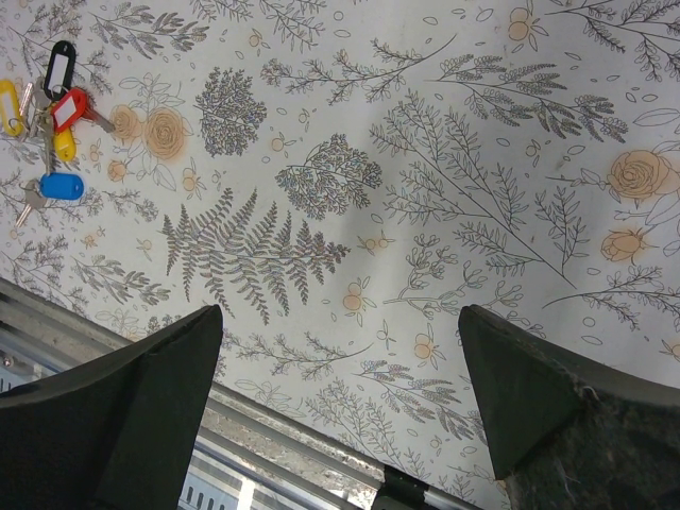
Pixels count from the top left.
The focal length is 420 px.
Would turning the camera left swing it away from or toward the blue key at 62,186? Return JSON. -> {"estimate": "toward"}
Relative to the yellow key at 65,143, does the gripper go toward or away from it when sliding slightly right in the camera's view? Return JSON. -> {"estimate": "away from"}
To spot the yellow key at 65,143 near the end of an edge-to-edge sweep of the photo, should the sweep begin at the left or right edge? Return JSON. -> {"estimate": "right"}
